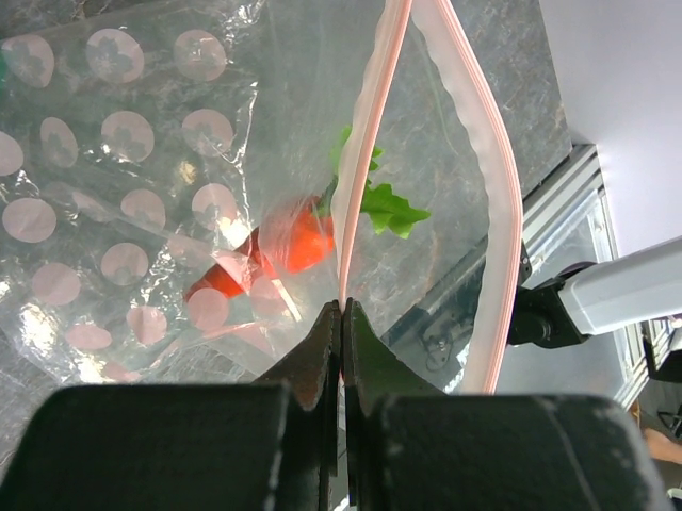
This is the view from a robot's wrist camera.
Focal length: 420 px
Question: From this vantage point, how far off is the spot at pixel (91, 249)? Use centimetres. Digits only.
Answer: 30.0

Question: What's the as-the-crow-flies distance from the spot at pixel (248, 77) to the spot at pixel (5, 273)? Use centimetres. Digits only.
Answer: 22.5

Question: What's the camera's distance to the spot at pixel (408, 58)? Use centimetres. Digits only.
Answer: 41.9

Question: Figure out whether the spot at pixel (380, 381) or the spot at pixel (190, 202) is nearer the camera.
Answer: spot at pixel (380, 381)

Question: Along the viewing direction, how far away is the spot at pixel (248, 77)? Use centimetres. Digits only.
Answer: 33.8

